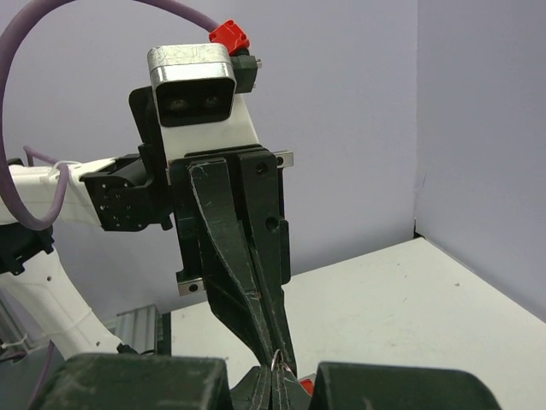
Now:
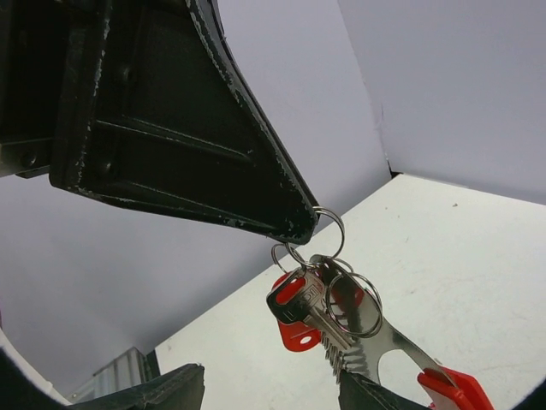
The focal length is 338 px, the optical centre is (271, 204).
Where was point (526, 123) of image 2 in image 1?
[538, 242]
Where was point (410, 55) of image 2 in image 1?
[462, 146]
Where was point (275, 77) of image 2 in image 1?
[341, 125]
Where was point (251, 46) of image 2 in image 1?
[330, 96]
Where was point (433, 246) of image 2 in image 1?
[424, 313]
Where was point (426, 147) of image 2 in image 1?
[451, 224]
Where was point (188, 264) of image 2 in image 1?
hidden
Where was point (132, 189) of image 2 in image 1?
moved
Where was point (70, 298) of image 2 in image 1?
[120, 250]
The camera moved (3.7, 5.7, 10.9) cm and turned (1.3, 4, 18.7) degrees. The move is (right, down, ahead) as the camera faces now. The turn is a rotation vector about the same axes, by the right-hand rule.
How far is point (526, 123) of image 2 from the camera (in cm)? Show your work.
Same point in image 1: (538, 242)
Lens distortion: small
Without the rotation = (538, 242) rotated by (-1.3, -4, -18.7) degrees = (501, 168)
Disparity in y = 168 − 123 = 45 px
Pixels from centre = 168 − 204 = -36 px
Depth = (focal length × move down − pixels from centre × move ahead) / disparity = (338 × 5.7 − (-36) × 10.9) / 45 = (1926.6 − (-392.4)) / 45 = 2319 / 45 = 51.5 cm
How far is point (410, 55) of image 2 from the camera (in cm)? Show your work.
Same point in image 1: (462, 146)
Lens distortion: small
Without the rotation = (462, 146) rotated by (-1.3, -4, -18.7) degrees = (406, 103)
Disparity in y = 103 − 55 = 48 px
Pixels from centre = 103 − 204 = -101 px
Depth = (focal length × move down − pixels from centre × move ahead) / disparity = (338 × 5.7 − (-101) × 10.9) / 48 = (1926.6 − (-1100.9)) / 48 = 3027.5 / 48 = 63.1 cm
